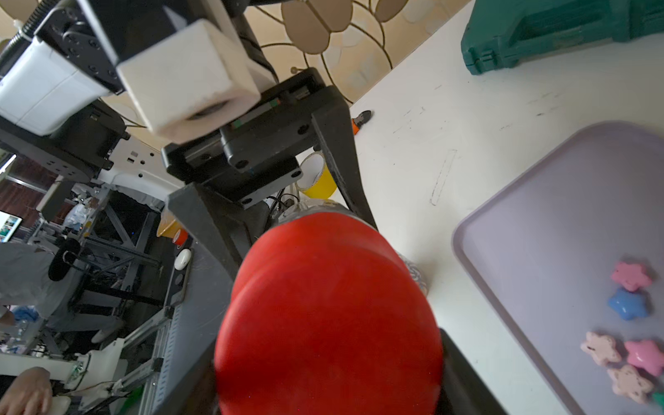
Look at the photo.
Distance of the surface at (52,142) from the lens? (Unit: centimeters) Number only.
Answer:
31.3
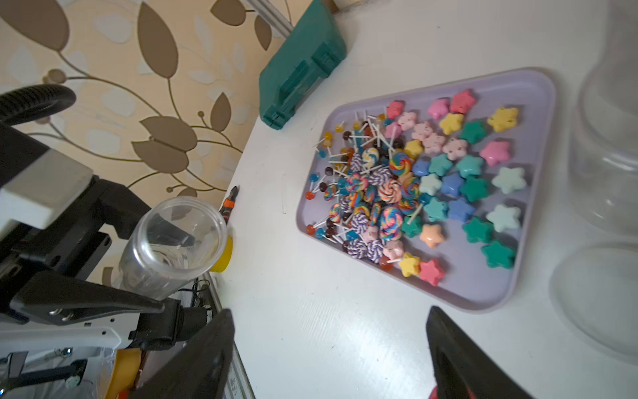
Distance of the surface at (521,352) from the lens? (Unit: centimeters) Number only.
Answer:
17.1
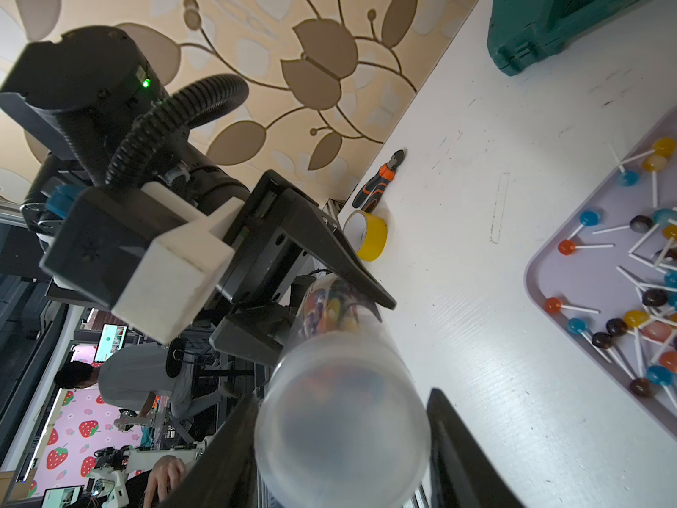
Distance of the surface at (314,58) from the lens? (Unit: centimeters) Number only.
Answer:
55.3
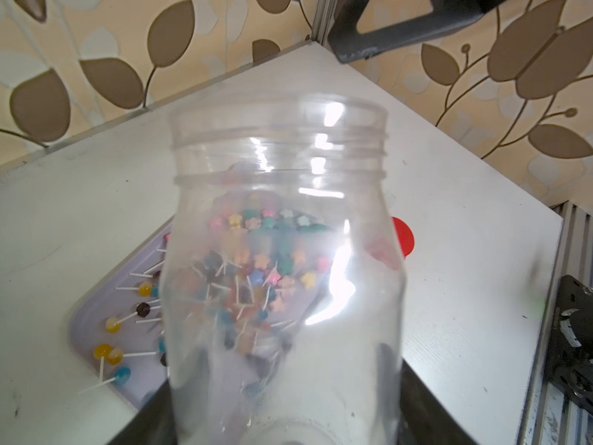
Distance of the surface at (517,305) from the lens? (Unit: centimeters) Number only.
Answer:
39.6
